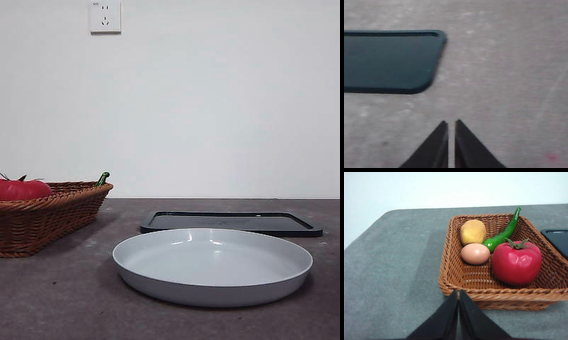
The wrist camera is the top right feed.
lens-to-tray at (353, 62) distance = 40.2 cm
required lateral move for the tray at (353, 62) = Left
